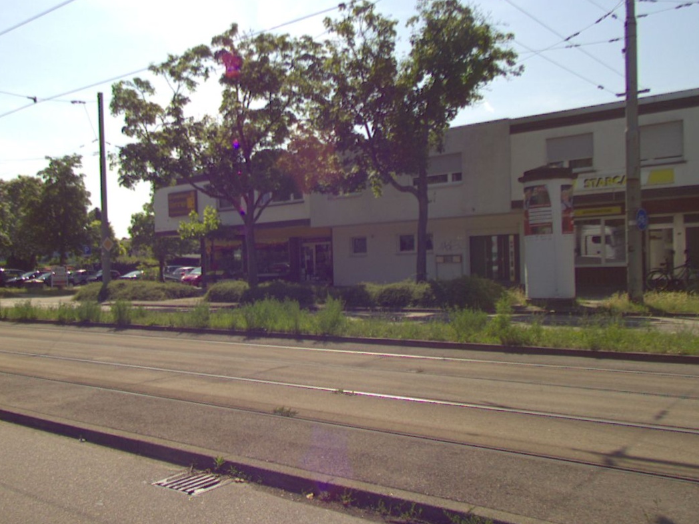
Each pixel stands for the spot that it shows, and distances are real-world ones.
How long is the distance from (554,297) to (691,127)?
9.16 meters

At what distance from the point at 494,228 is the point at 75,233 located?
29795 millimetres

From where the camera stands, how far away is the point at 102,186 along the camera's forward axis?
32.9 m

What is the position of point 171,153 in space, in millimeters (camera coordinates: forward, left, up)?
(29599, 8151, 4823)

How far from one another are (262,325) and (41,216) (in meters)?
37.0

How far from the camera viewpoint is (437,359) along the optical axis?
33.7ft

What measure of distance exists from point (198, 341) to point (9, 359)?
12.6 ft

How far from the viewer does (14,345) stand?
13.2 meters

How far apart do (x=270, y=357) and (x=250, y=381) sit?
2.46 meters

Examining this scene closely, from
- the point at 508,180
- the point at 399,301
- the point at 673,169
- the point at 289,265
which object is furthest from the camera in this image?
the point at 289,265

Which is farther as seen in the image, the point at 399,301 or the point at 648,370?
the point at 399,301

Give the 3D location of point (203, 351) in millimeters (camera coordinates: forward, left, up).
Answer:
(11883, 2683, -1590)

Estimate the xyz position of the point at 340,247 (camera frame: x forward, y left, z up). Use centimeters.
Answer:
(3545, 57, 77)

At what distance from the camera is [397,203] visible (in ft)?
103

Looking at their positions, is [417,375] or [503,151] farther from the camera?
[503,151]

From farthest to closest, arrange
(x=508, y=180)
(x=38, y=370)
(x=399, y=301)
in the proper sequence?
1. (x=508, y=180)
2. (x=399, y=301)
3. (x=38, y=370)

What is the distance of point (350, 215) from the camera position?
32832mm

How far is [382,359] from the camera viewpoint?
1049 centimetres

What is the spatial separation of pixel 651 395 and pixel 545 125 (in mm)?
22076

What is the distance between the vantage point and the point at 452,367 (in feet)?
31.8

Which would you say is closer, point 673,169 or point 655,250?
point 673,169

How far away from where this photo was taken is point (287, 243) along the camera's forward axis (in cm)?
3756

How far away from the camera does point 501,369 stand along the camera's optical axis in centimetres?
936
